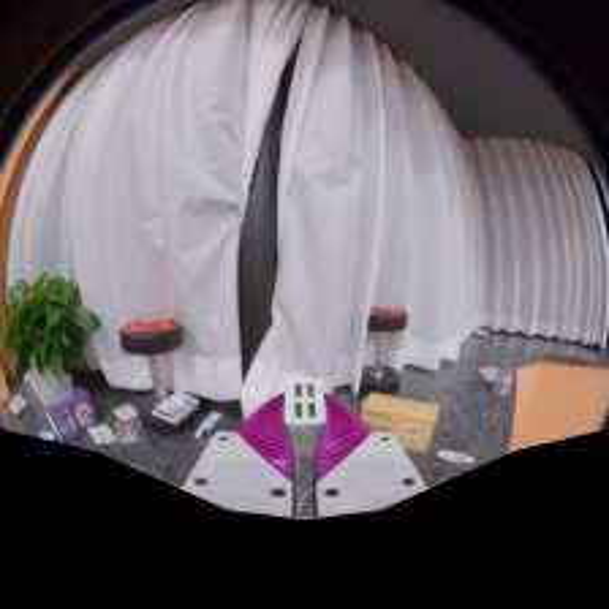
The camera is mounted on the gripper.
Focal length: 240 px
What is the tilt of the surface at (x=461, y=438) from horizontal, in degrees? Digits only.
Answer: 0
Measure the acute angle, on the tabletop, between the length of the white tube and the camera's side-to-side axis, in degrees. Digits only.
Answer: 83
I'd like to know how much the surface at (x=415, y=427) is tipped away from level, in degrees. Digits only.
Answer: 88
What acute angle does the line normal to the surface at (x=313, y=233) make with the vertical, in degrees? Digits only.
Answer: 85
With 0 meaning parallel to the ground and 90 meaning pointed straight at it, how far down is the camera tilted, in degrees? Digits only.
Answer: 8
